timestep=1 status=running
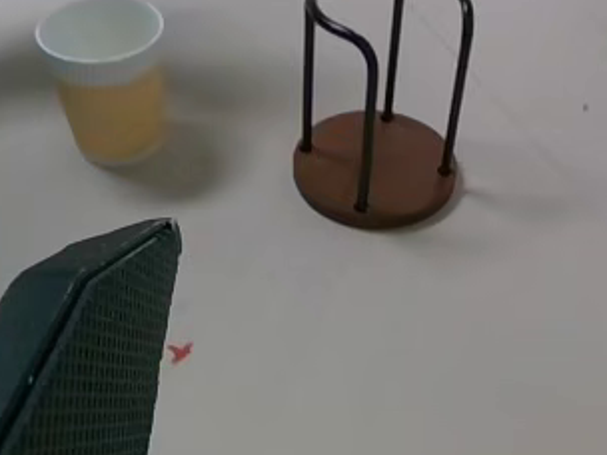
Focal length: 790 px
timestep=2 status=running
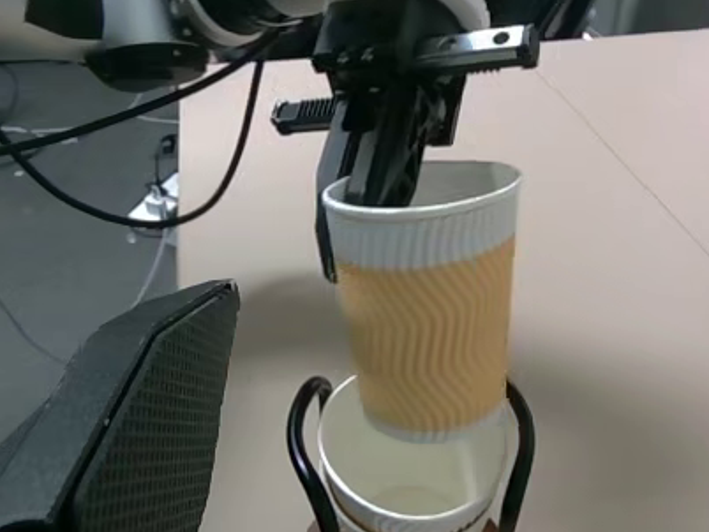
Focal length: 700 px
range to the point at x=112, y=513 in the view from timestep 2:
0.066m
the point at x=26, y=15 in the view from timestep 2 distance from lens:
0.342m
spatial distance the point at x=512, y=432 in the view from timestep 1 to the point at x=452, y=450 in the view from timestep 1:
0.030m
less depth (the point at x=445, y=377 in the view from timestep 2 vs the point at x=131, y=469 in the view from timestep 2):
the point at x=131, y=469 in the view from timestep 2
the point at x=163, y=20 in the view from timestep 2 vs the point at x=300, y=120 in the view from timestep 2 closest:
the point at x=300, y=120 in the view from timestep 2
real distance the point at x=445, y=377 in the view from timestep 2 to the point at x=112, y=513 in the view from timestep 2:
0.169m
